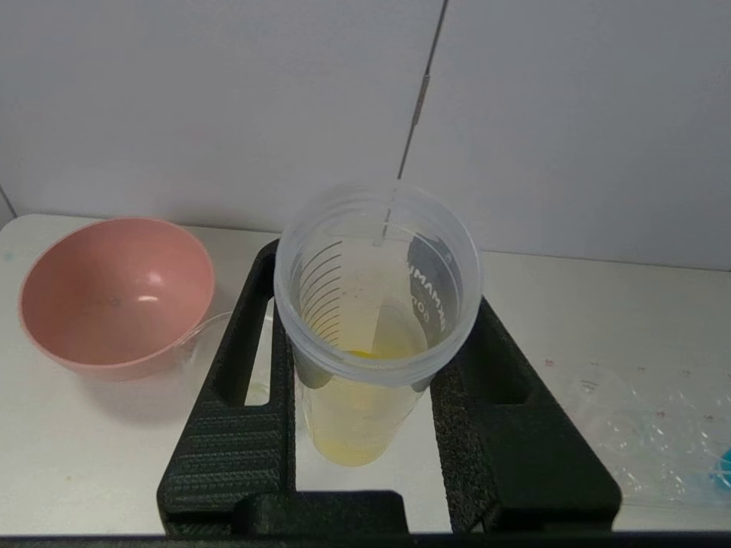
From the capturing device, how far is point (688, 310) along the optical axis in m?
0.55

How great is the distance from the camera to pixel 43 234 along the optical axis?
48.6 centimetres

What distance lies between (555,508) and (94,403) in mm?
422

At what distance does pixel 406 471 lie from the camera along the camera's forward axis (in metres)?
0.40

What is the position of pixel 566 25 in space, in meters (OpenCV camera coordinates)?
(0.142, -0.177, 0.362)

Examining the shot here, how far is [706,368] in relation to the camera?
0.51 m

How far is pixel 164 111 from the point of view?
1.323 feet

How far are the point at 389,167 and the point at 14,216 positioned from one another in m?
0.41

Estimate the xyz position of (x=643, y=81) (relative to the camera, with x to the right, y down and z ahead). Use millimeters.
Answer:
(213, -149, 400)

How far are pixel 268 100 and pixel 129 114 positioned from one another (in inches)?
4.86

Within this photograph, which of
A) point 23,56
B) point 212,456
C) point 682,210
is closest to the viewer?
point 212,456

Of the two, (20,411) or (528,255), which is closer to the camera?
(20,411)

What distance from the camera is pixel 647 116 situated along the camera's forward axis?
425 mm

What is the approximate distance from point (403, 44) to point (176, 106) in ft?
0.63

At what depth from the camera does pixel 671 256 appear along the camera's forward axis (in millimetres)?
573

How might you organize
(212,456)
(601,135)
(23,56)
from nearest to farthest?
1. (212,456)
2. (23,56)
3. (601,135)

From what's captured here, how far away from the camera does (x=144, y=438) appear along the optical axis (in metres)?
0.38

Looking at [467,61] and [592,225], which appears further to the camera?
[592,225]

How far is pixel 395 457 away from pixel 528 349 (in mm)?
173

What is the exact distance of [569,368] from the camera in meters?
0.48

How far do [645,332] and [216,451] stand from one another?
548 mm

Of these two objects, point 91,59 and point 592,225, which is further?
point 592,225

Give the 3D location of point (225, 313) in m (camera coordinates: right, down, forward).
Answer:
(-0.134, 0.037, 0.456)
